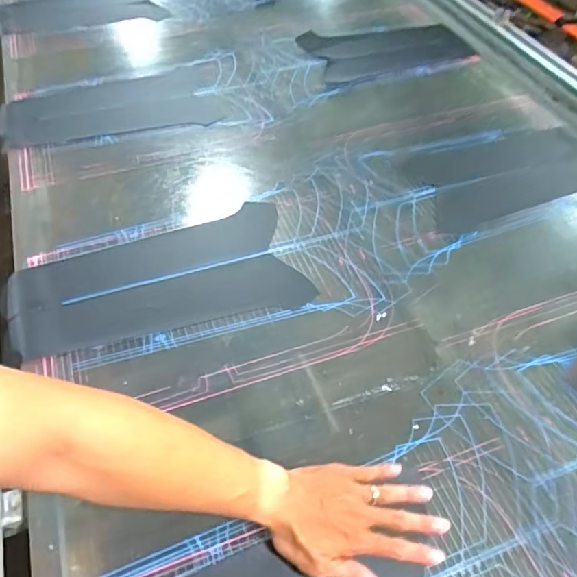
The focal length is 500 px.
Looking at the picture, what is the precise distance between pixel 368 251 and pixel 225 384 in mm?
326

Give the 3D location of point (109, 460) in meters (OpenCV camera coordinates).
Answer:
(-0.137, 0.131, 0.381)

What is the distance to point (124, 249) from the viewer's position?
0.826 m

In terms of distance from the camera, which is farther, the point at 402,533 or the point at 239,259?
the point at 239,259

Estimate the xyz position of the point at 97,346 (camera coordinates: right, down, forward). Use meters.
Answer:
(-0.267, 0.081, 0.698)

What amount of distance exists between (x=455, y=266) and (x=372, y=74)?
0.586 meters

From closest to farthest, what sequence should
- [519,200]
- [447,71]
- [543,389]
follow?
[543,389] < [519,200] < [447,71]

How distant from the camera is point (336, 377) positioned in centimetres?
67.7

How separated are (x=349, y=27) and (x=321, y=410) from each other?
1.080m

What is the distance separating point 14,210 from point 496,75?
42.36 inches

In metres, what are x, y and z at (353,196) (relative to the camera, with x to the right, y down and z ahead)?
(0.119, -0.168, 0.910)

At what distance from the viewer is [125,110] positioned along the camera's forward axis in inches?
43.00

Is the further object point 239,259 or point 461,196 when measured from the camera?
point 461,196

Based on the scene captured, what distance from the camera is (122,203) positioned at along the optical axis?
2.960 ft

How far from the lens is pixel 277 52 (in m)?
1.239

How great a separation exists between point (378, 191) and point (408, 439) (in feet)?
1.551

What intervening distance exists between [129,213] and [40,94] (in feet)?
1.515

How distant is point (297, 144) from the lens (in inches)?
38.88

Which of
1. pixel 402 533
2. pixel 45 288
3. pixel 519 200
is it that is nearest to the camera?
pixel 402 533

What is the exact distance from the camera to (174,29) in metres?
1.345

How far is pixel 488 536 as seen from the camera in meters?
0.552

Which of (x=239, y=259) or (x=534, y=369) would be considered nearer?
(x=534, y=369)

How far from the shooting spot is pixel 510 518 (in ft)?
1.854
